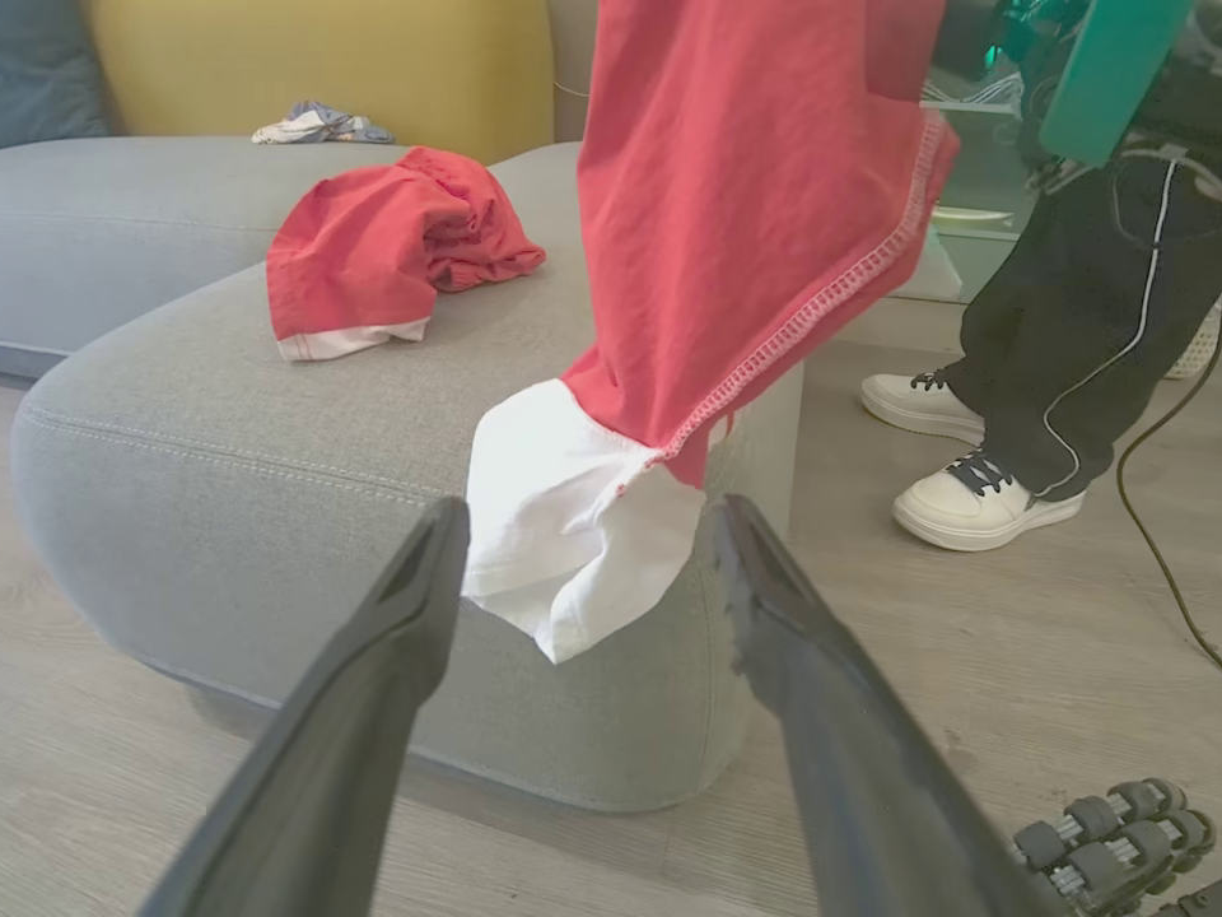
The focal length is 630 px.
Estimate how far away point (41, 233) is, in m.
0.88
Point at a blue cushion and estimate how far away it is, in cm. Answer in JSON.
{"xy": [17, 93], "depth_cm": 127.1}
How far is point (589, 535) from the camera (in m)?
0.23
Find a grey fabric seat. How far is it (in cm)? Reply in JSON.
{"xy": [232, 473], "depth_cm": 36.9}
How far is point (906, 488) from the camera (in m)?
0.90
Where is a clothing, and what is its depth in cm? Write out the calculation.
Position in the image: (1086, 313)
Edges: (1006, 263), (1167, 368)
Span in the image = sqrt((1167 - 1006)^2 + (368 - 263)^2) = 192 px
Actual span ≈ 21.6 cm
Distance = focal length * actual span / span in the image = 630 * 21.6 / 192 = 70.9 cm
